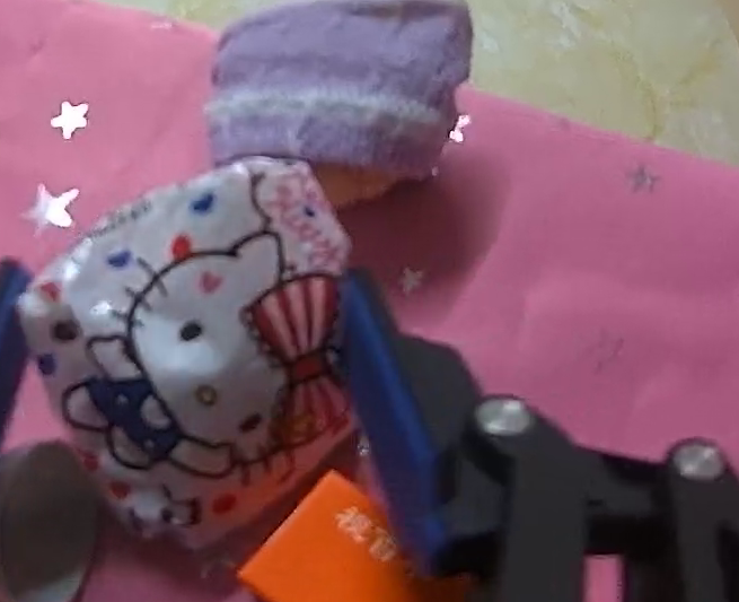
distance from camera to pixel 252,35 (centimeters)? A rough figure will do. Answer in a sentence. It's about 14 centimeters away.
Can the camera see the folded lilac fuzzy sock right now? Yes.
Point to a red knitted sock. I'd need a view that shows the red knitted sock, and this one doesn't.
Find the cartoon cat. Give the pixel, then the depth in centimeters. 194,356, 10 centimeters
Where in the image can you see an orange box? 352,582
